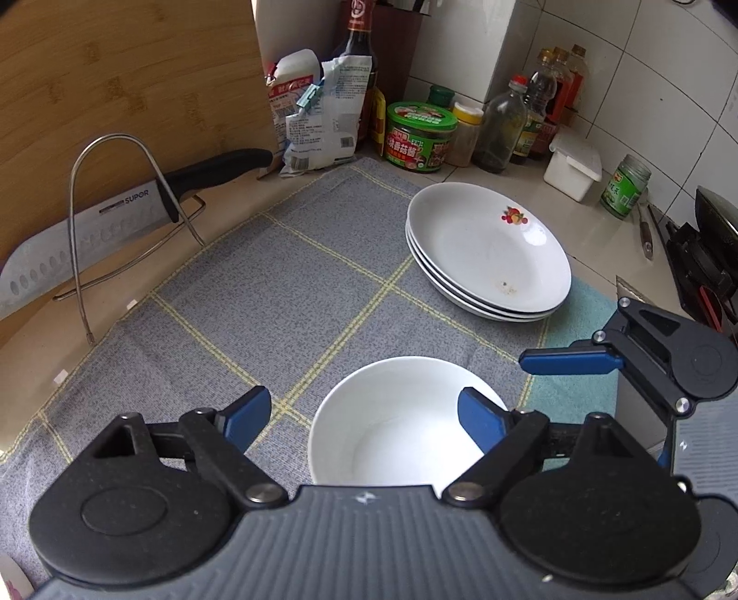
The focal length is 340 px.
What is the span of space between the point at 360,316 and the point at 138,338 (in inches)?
7.58

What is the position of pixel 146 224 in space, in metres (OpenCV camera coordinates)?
(-0.187, -0.074, 0.245)

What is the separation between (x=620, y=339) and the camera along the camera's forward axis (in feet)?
0.450

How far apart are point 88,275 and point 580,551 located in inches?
14.11

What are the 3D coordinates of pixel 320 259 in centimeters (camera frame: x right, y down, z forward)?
(-4.2, -4.9, 32.8)

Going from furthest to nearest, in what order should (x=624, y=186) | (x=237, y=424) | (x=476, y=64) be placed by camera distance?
(x=624, y=186) → (x=476, y=64) → (x=237, y=424)

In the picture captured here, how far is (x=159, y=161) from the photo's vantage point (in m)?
0.238

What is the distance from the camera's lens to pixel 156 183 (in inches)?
9.19

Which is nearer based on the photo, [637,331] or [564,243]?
[637,331]

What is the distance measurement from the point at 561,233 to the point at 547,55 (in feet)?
1.078

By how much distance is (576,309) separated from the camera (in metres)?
0.346

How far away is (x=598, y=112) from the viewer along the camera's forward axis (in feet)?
2.124

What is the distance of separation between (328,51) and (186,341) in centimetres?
47.2

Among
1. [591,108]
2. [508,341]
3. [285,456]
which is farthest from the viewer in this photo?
[591,108]

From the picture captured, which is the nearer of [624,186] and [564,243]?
[564,243]

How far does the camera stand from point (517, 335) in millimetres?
308

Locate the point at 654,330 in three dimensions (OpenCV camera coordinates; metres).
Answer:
(0.146, 0.010, 0.127)

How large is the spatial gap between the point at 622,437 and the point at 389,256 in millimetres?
292

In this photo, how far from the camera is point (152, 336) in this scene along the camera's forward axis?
0.245 metres

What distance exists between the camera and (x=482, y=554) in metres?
0.042

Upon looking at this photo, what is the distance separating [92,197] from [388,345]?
10.70 inches

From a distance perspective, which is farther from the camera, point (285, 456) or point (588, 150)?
point (588, 150)

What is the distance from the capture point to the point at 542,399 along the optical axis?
26.7 centimetres
